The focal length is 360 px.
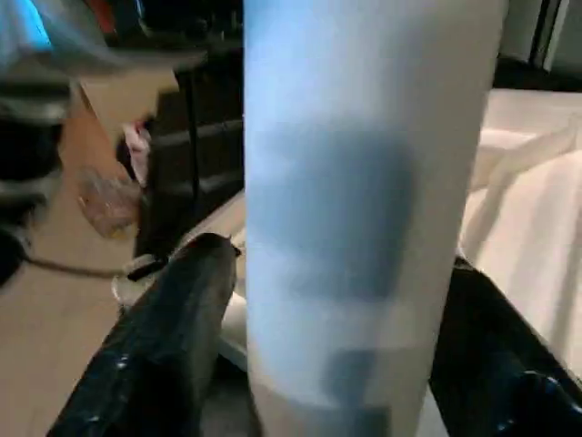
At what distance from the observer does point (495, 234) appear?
1.112ft

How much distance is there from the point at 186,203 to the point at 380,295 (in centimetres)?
43.4

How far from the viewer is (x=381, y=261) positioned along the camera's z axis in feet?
0.20

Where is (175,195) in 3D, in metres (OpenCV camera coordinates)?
(-0.156, -0.035, 0.488)

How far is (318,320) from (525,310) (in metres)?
0.27

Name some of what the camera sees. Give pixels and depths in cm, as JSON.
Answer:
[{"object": "leg", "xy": [363, 228], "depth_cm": 5.9}]

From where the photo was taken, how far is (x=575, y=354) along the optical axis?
0.770 ft

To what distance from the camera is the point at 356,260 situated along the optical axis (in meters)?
0.06

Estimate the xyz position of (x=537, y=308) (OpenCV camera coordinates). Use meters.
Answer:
(0.187, 0.066, 0.268)

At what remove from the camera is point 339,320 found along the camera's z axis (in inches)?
2.51

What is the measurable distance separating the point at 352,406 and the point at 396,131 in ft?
0.17

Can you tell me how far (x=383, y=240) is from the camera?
59mm

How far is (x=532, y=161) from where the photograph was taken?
1.369ft

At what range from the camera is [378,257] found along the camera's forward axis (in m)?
0.06

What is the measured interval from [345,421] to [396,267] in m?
0.04
